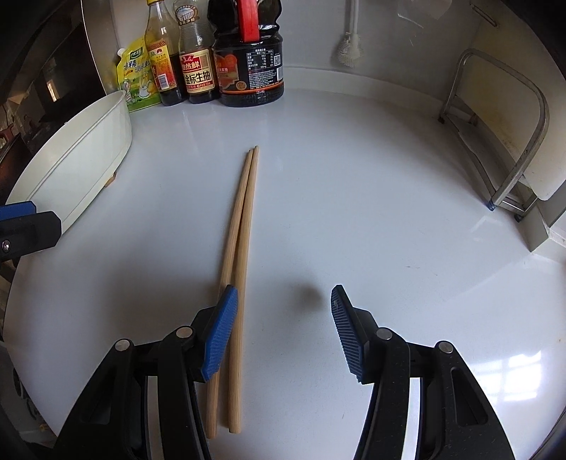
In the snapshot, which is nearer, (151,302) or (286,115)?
(151,302)

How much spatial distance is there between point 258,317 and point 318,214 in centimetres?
8.8

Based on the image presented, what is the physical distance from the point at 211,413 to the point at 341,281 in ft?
0.381

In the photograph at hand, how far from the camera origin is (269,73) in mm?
231

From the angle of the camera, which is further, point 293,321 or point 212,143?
point 212,143

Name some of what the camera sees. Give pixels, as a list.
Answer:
- brush (350, 46)
- metal rack (502, 142)

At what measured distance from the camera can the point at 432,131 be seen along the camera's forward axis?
0.819 feet

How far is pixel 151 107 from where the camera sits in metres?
0.321

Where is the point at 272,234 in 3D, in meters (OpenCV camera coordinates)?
(-0.008, -0.005, 0.156)

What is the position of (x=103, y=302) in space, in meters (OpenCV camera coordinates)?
(-0.147, 0.050, 0.125)

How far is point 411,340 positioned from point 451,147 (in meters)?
0.291

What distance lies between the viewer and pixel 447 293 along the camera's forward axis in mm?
127

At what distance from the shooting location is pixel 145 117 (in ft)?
0.974

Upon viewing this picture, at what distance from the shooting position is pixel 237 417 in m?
0.090

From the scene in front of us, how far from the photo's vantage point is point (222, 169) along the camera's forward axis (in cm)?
19.5

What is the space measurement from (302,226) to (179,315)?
0.106 meters

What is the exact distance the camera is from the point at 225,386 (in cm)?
10.2

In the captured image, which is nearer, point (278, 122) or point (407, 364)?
point (407, 364)
